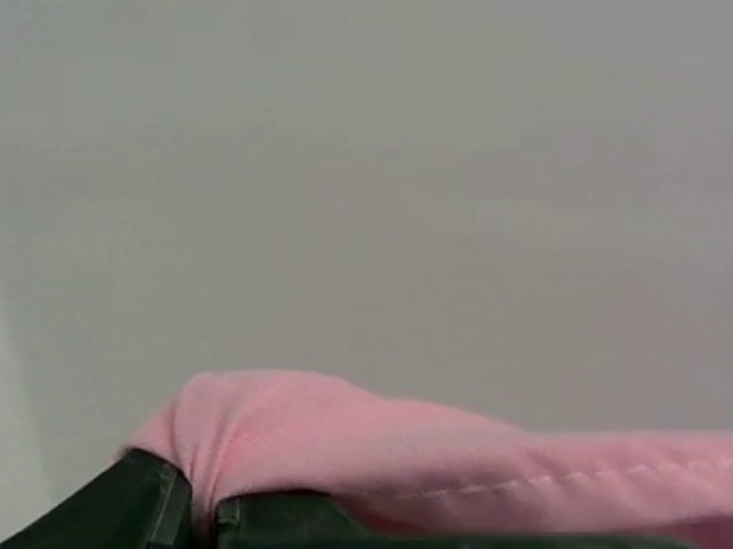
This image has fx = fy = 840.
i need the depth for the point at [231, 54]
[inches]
23.1
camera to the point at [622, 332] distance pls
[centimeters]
63.4
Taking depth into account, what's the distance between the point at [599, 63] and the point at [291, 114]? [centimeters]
20.5
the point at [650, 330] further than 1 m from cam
no
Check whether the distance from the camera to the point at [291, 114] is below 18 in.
no
